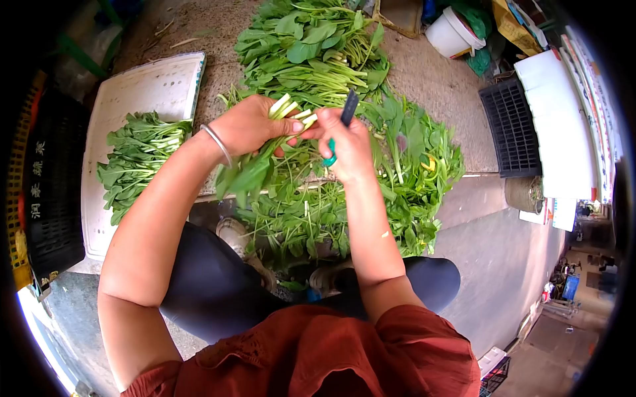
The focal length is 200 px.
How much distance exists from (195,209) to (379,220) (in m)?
0.523

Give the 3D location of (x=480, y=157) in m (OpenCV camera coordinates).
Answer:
(0.699, -0.216, 0.657)

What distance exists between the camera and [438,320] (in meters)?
0.192

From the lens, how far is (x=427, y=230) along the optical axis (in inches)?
25.26

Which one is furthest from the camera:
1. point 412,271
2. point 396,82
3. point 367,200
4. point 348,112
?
point 396,82

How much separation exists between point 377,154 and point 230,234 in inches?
17.68

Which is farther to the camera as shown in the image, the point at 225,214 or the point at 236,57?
the point at 225,214

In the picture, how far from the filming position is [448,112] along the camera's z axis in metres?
0.600

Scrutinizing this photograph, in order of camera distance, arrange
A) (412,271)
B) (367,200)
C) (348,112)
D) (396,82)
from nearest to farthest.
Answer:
(348,112) → (367,200) → (412,271) → (396,82)

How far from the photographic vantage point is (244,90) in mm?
428

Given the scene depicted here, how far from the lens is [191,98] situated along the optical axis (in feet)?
1.198

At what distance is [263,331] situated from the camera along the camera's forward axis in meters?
0.229

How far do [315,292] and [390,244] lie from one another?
1.619ft

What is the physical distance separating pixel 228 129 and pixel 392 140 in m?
0.458

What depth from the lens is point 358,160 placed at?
261 mm

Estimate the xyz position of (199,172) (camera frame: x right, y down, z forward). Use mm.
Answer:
(-117, -34, 173)

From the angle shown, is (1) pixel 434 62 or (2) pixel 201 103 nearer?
(2) pixel 201 103

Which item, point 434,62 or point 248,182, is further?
point 434,62

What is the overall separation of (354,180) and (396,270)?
0.548 ft

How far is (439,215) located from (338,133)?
0.738 m

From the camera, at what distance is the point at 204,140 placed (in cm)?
16.3

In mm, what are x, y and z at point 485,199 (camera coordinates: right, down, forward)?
(907, -46, 836)

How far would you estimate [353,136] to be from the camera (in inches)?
9.98
